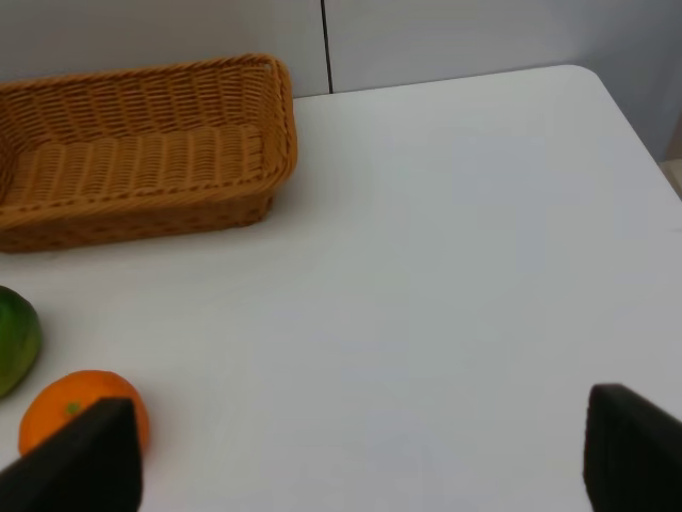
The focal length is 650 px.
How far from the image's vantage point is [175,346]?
46.8cm

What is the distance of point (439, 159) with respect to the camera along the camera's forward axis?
0.595m

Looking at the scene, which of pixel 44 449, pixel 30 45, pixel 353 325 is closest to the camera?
pixel 44 449

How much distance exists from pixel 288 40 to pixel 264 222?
0.205 metres

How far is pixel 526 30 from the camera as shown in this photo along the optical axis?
0.655 metres

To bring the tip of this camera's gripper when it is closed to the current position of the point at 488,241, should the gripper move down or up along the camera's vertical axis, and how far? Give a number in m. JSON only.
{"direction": "up", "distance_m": 0.042}

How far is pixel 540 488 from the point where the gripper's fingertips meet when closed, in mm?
296

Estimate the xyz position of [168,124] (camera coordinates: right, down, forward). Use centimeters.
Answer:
(-17.2, -13.1, 64.4)

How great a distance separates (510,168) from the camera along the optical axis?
580 millimetres

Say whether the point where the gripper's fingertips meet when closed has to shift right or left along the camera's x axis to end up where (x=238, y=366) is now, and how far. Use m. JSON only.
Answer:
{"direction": "left", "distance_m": 0.076}

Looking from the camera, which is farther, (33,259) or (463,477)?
(33,259)

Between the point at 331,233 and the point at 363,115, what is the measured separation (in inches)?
6.70

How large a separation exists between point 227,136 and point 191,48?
9.2cm

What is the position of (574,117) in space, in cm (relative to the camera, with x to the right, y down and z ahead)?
(22.1, -13.3, 62.5)

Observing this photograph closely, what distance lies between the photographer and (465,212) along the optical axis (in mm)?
543

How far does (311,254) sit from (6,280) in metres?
0.244

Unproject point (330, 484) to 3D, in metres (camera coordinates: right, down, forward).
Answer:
(-0.007, 0.135, 0.388)

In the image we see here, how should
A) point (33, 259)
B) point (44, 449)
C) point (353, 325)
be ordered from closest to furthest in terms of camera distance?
point (44, 449), point (353, 325), point (33, 259)

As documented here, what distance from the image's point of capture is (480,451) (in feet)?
1.289

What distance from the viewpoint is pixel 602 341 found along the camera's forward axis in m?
0.441

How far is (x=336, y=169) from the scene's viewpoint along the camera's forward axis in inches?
23.46

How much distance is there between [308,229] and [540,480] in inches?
10.45

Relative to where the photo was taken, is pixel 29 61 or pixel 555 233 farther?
pixel 29 61

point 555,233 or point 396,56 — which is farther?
point 396,56

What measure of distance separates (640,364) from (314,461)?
0.220 metres

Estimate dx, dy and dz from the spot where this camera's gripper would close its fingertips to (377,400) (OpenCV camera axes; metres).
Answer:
(0.020, 0.064, 0.303)

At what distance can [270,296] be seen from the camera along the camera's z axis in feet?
1.622
